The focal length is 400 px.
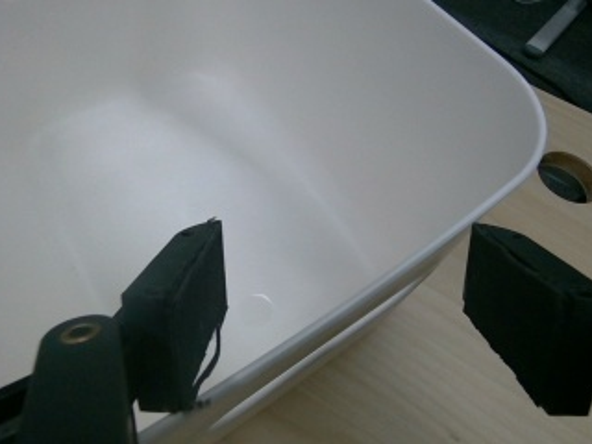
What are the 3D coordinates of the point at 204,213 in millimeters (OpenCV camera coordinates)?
(-57, -5, 255)

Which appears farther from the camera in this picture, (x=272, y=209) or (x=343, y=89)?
(x=272, y=209)

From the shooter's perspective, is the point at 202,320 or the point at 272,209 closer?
the point at 202,320

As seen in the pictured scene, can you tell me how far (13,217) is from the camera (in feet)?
0.76

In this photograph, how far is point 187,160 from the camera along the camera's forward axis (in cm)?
27.4

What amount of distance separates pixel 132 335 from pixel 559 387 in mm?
73

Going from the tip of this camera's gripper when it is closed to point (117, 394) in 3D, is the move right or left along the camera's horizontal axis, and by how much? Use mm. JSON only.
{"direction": "left", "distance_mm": 36}

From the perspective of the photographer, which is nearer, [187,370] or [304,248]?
[187,370]

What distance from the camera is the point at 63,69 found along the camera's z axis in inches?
10.11

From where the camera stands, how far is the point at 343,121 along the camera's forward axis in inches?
9.40

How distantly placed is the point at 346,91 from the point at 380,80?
0.03 meters

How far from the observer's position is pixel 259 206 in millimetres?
258

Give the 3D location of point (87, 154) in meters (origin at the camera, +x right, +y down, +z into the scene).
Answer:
(-0.136, -0.044, 0.267)

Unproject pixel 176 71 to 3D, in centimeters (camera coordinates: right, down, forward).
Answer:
(-8.6, -10.9, 29.1)

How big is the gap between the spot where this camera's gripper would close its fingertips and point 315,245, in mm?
134

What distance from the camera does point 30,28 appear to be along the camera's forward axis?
9.15 inches

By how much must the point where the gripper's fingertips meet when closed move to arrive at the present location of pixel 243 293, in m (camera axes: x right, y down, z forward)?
(-0.042, 0.034, 0.117)

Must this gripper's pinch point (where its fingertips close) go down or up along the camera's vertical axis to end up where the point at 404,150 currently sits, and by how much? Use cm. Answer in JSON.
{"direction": "up", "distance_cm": 4.4}

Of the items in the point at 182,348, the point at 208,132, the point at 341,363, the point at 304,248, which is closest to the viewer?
the point at 182,348

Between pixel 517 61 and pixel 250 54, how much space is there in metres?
1.44

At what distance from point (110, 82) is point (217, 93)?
72 mm

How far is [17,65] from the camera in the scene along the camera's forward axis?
239mm

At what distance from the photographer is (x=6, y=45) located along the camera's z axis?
23.0 centimetres

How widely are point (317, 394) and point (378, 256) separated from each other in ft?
0.27

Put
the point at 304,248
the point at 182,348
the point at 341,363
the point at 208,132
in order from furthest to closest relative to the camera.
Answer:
the point at 208,132
the point at 304,248
the point at 341,363
the point at 182,348

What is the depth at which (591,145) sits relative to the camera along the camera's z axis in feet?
1.05

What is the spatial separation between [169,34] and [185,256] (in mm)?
246
